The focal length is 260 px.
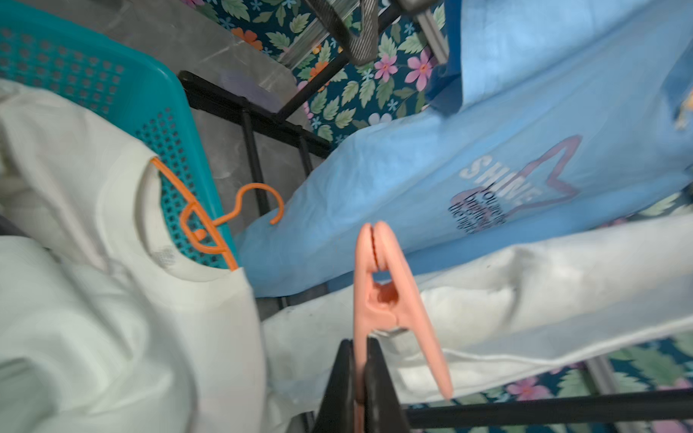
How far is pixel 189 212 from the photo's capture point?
0.878 ft

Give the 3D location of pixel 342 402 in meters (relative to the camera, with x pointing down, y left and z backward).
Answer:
(0.045, 0.001, -0.068)

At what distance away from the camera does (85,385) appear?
0.468 feet

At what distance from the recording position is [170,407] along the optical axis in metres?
0.166

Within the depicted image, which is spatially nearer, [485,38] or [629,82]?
[485,38]

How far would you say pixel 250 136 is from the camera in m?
0.505

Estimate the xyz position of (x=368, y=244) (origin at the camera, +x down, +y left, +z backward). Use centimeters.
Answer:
(0.8, -0.7, -8.3)

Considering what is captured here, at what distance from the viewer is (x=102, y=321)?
157 mm

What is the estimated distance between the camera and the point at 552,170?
0.281m

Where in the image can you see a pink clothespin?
[382, 292]

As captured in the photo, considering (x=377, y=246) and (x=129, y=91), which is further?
(x=129, y=91)

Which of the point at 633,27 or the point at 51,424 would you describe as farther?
the point at 633,27

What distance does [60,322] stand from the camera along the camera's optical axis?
143 millimetres

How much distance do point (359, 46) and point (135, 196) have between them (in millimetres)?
248

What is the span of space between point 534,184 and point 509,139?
9.2 cm

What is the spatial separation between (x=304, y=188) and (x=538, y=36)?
228 millimetres

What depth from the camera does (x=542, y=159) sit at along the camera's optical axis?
26.7 centimetres

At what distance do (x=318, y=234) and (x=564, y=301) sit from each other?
0.199 m
